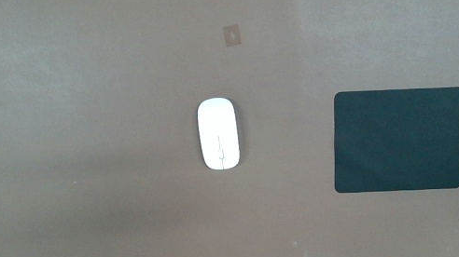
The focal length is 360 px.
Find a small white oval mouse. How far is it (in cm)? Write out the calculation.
Position in the image: (218, 132)
Opposite edges: (214, 98), (222, 169)
Span in pixels = √((222 - 214)² + (169 - 98)²) = 71 px
True span ≈ 11.1 cm
Depth = focal length × true span / span in pixels = 360 × 11.1 / 71 = 56.3 cm
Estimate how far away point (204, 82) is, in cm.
56.1
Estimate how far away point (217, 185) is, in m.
0.588
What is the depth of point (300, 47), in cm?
54.9
